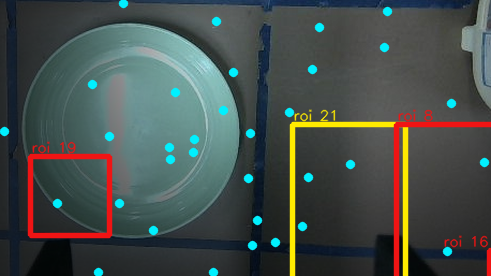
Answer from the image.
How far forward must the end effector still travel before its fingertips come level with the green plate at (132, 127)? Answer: Around 31.7 cm.
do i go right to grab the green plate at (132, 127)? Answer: No.
